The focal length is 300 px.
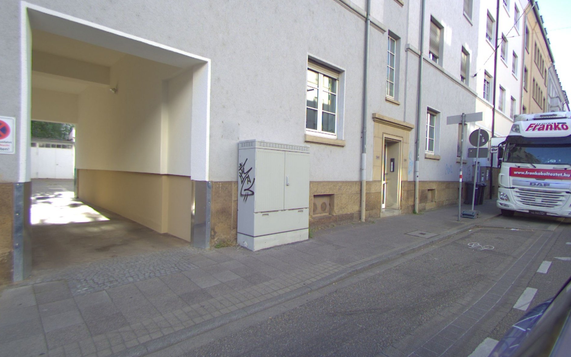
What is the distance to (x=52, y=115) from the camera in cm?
1170

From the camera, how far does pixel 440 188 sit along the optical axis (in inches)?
495

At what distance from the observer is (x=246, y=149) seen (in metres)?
5.33

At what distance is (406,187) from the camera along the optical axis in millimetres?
10314

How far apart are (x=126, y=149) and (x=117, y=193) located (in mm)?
1576

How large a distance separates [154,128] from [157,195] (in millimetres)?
1382

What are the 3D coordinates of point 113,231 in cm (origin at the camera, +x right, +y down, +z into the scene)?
(-355, 104, 617)

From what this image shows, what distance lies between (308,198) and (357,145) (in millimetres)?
2353

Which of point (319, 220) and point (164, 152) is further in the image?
point (319, 220)

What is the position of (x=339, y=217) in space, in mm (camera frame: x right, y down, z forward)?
(1384, 970, 7721)

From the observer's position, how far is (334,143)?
7.43 meters

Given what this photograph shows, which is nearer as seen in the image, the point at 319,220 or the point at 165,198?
the point at 165,198

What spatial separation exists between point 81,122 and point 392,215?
11978mm

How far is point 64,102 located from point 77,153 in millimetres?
1984

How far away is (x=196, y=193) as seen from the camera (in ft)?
17.2

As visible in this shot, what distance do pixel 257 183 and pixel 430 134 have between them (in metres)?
10.3

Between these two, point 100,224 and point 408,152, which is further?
point 408,152

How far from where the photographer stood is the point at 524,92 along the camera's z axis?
2489 centimetres

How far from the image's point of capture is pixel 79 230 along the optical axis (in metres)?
6.17

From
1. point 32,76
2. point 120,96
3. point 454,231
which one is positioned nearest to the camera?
point 32,76

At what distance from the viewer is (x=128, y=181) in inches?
311

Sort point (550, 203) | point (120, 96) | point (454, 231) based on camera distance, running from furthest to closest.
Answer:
1. point (550, 203)
2. point (120, 96)
3. point (454, 231)

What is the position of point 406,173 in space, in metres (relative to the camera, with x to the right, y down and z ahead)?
(4.11, -0.15, 10.30)
